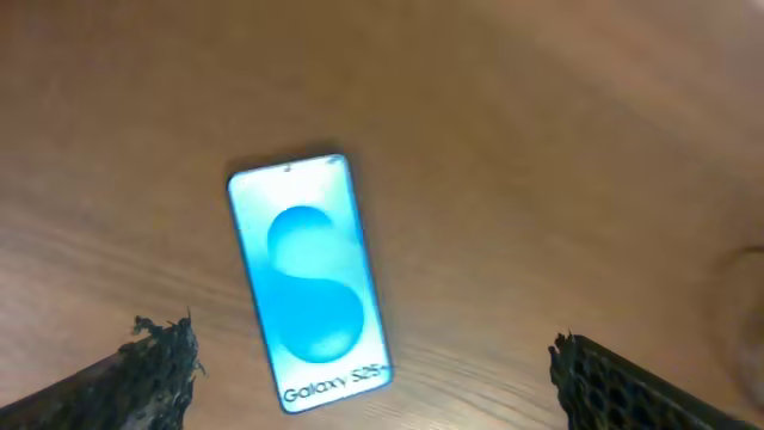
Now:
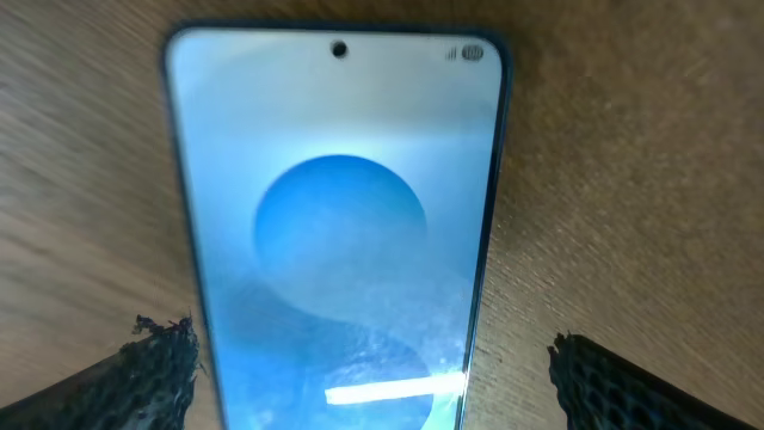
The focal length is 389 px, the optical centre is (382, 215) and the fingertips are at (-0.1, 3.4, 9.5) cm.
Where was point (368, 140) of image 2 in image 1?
[305, 199]
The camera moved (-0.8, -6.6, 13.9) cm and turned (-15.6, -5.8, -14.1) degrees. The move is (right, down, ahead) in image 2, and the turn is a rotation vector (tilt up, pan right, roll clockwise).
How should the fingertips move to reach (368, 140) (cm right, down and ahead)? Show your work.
Match in image 1: (305, 199)
Lens distortion: too large to triangulate
Depth ≈ 9.9 cm
Right of the camera = (x - centre x) × depth / focal length = (368 - 382) × 9.9 / 389 = -0.4 cm
Down from the camera = (y - centre y) × depth / focal length = (140 - 215) × 9.9 / 389 = -1.9 cm
Offset = (right, down, depth) - fingertips = (-0.4, -1.9, 9.9) - (-0.1, 3.4, 9.5) = (-0.3, -5.3, 0.4) cm
Between the fingers? no
